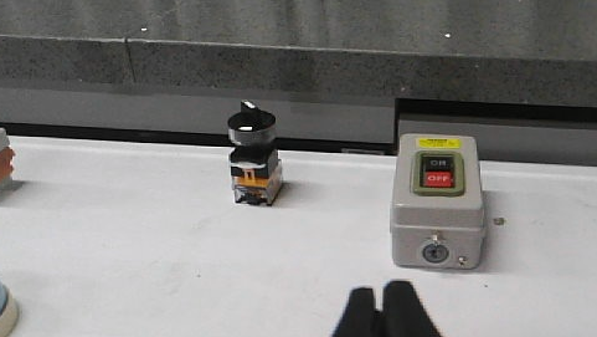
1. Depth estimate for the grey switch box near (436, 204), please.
approximately 14.7 inches
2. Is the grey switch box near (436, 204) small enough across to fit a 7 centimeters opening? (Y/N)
Y
